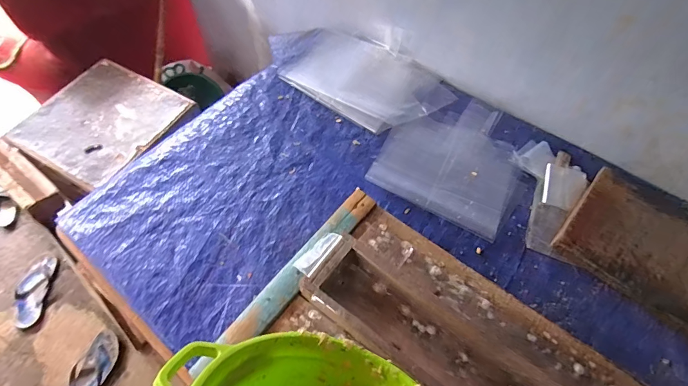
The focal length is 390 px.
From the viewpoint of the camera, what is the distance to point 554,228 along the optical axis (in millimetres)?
617

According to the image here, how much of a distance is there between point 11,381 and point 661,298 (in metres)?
1.788

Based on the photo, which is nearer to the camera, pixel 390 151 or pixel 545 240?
pixel 545 240

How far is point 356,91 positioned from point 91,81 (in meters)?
0.674

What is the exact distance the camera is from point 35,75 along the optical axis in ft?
3.929

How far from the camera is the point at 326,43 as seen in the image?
0.844m

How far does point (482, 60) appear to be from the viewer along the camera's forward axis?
73.2 centimetres

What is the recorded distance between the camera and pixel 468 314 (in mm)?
471

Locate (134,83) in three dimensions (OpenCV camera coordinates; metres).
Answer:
(-0.513, -0.269, 0.947)

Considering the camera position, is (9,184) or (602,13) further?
(9,184)

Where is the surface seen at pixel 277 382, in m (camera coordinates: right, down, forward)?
(-0.059, 0.169, 0.344)

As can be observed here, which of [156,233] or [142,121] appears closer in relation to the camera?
[156,233]

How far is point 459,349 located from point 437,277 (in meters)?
0.088

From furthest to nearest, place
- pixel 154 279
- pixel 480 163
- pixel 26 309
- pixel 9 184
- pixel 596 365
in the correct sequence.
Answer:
pixel 26 309, pixel 9 184, pixel 480 163, pixel 154 279, pixel 596 365

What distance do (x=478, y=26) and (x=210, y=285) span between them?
0.626 meters

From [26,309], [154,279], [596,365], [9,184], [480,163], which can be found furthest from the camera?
[26,309]

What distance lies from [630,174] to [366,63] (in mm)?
530

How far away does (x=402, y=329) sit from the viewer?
0.459 m

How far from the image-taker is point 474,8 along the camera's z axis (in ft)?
2.219

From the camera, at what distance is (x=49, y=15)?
1011 mm

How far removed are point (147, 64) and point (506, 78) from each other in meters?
1.124

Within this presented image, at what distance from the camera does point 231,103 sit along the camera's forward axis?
741 millimetres

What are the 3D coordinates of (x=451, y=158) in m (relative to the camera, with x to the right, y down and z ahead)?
(0.192, -0.061, 0.689)
